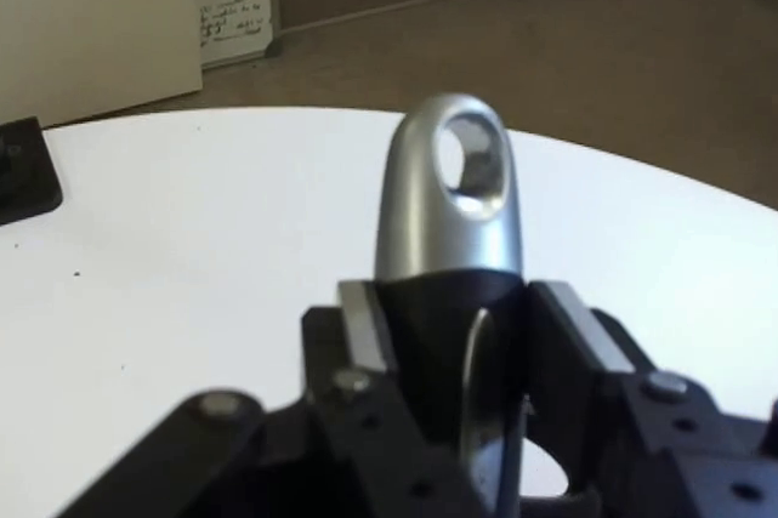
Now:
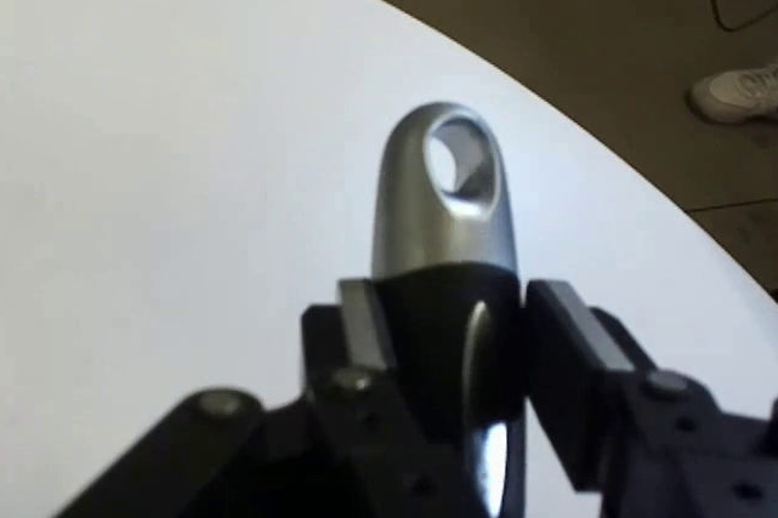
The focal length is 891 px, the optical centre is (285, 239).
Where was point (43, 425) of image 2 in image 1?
hidden
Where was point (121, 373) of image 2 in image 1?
hidden
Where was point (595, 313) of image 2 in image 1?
on the gripper
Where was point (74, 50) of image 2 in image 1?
[311, 230]
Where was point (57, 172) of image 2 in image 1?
hidden
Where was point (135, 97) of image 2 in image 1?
[364, 256]
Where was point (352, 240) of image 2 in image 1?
hidden
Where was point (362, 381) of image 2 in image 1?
on the gripper
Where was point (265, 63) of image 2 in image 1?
hidden
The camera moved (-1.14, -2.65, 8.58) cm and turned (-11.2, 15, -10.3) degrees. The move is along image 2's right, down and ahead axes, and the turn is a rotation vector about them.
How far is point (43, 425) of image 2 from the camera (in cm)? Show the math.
In image 1: hidden, so can't triangulate
Estimated depth ~ 30.1 cm
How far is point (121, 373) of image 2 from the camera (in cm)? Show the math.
In image 1: hidden, so can't triangulate
Estimated depth ~ 31.9 cm
